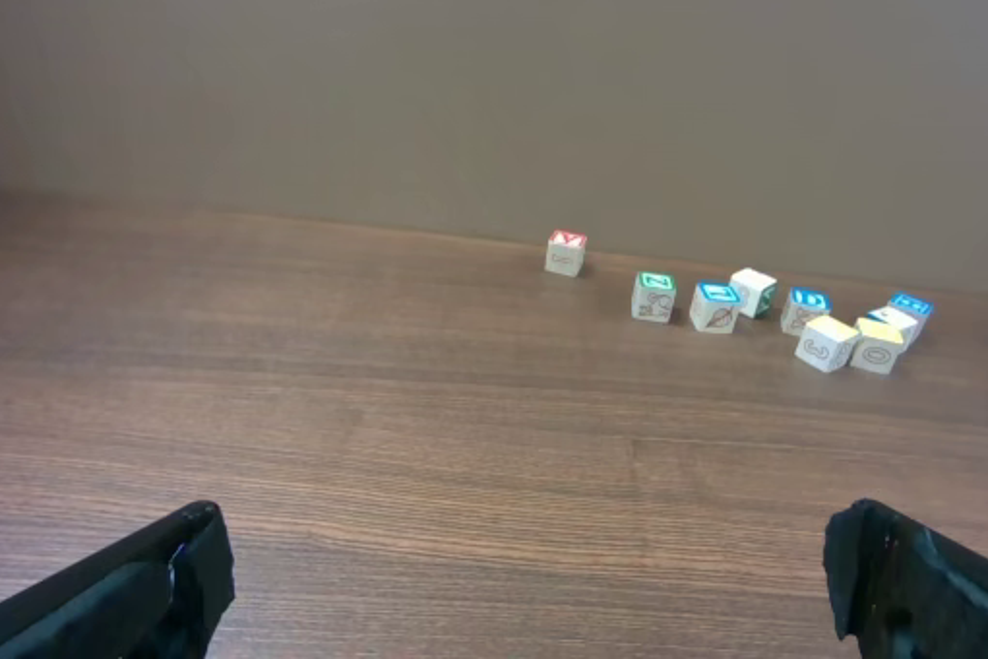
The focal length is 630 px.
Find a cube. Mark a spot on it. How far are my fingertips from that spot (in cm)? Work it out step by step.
Where the fingertips would meet: at (535, 534), depth ≈ 9.5 cm
Cube: at (830, 338), depth ≈ 47.4 cm
Forward = object depth - fingertip depth = 47.4 - 9.5 = 37.9 cm
Right of the fingertips ≈ 21.9 cm
Down from the fingertips ≈ -1.4 cm
Total distance = √(forward² + right² + down²) = √(37.9² + 21.9² + (-1.4)²) = 43.8 cm
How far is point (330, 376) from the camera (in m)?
0.405
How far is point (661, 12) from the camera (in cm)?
52.8
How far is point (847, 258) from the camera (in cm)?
63.8
